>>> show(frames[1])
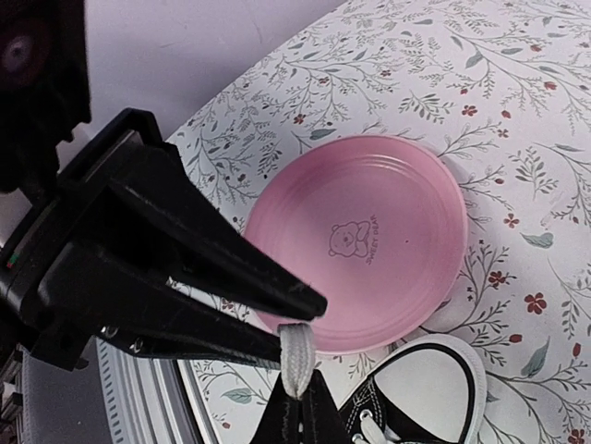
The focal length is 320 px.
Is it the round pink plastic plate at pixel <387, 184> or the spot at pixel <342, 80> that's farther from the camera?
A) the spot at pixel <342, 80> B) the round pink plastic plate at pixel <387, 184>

A) the spot at pixel <342, 80>

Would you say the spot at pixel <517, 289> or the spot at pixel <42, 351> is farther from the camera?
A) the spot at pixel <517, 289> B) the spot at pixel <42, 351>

A) the spot at pixel <517, 289>

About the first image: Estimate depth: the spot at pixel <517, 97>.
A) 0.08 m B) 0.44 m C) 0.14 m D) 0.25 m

D) 0.25 m

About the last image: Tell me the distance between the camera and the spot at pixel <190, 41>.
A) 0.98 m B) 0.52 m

B) 0.52 m

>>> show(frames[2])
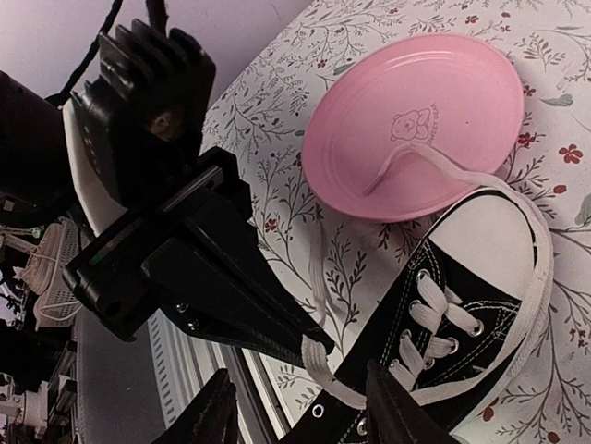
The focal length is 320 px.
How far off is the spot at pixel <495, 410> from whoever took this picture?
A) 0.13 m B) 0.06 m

A) 0.13 m

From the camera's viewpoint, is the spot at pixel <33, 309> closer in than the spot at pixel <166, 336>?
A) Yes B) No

B) No

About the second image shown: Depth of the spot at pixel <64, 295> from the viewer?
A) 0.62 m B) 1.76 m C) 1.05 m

A) 0.62 m

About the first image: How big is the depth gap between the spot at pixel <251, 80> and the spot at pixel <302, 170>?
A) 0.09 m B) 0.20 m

B) 0.20 m

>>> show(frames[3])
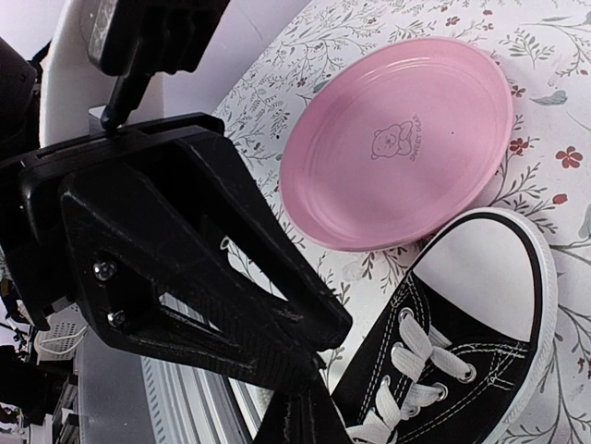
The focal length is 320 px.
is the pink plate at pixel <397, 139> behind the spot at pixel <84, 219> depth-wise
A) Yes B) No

A) Yes

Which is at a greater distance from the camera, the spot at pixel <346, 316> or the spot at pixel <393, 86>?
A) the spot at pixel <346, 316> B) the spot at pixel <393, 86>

B) the spot at pixel <393, 86>

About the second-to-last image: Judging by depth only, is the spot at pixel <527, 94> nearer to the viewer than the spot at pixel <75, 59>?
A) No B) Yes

B) Yes

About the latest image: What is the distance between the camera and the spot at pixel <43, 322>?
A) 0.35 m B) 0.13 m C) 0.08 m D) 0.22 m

C) 0.08 m

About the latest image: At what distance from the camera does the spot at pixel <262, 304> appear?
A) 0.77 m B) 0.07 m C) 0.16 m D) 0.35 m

B) 0.07 m

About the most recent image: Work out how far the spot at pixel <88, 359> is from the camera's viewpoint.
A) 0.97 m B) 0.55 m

B) 0.55 m

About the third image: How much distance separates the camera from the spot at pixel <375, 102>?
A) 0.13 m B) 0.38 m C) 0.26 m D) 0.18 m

C) 0.26 m

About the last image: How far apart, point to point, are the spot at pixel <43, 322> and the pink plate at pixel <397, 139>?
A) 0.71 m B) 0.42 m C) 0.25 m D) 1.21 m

C) 0.25 m

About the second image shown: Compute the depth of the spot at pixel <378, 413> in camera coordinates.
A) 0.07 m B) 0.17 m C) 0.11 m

A) 0.07 m

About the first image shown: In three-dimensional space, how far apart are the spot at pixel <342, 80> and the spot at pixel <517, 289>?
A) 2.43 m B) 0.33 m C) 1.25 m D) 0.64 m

B) 0.33 m

